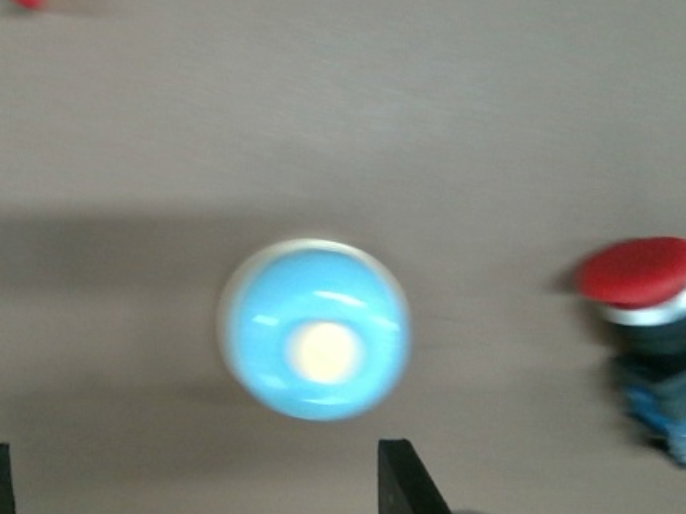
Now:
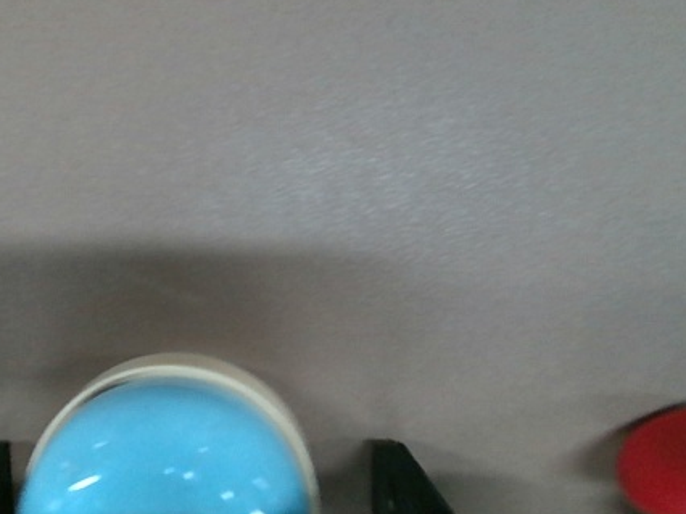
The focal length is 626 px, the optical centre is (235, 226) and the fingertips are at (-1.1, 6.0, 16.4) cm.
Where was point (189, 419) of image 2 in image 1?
[330, 265]
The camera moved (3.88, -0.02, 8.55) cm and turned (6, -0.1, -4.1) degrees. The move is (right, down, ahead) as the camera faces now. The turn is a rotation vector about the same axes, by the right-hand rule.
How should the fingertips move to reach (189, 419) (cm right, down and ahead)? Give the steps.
Same point in image 1: (330, 265)
Lens distortion: small
Corrected for the turn = (330, 265) rotated by (-6, 0.1, 4.1) degrees = (327, 338)
Parallax in x = 327 − 189 = 138 px
Pixels from centre = 327 − 235 = 92 px
Depth = (focal length × move right − pixels from centre × move ahead) / parallax = (626 × 3.88 − 92 × 8.55) / 138 = (2428.88 − 786.6) / 138 = 1642.28 / 138 = 11.9 cm
Right of the camera = (x − centre x) × depth / focal length = (189 − 235) × 11.9 / 626 = -0.9 cm
Down from the camera = (y − centre y) × depth / focal length = (419 − 226) × 11.9 / 626 = 3.7 cm
Offset = (right, down, depth) − fingertips = (-0.9, 3.7, 11.9) − (-1.1, 6.0, 16.4) = (0.2, -2.3, -4.5) cm
If I closed now, would that point be between the fingertips? no
